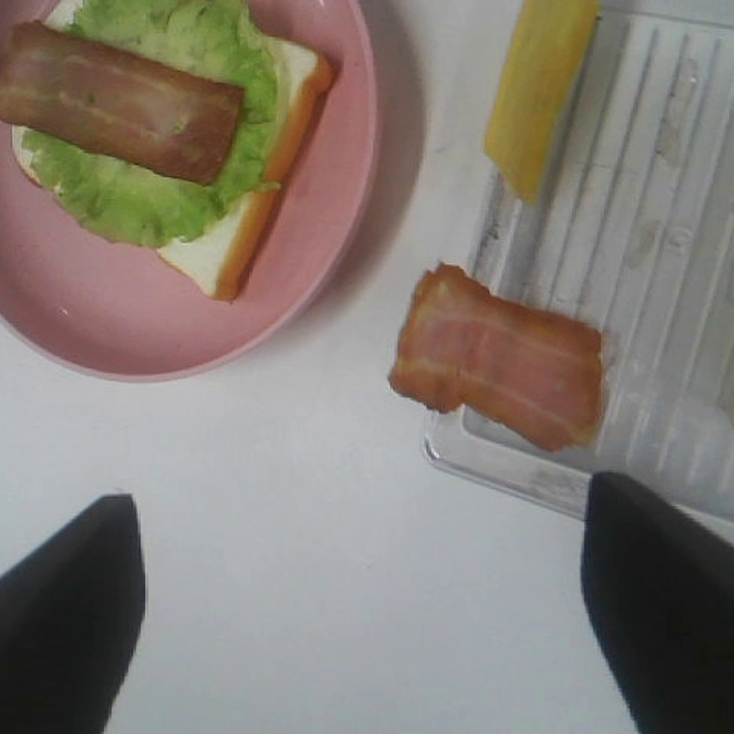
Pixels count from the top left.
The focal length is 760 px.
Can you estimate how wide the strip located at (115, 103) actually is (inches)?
Roughly 1.6 in.

